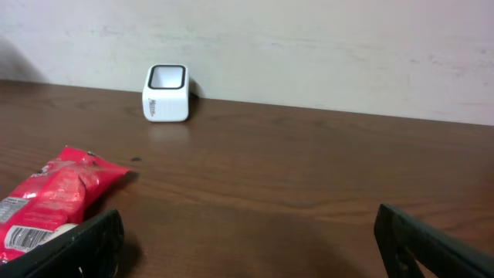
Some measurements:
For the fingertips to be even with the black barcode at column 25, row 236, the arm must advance 4.0 inches.
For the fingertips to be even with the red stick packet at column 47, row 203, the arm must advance 5.4 inches.
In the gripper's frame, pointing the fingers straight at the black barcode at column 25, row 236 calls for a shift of 8.2 inches left and 4.4 inches down.
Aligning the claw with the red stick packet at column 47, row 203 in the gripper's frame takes 8.3 inches left and 4.0 inches down.
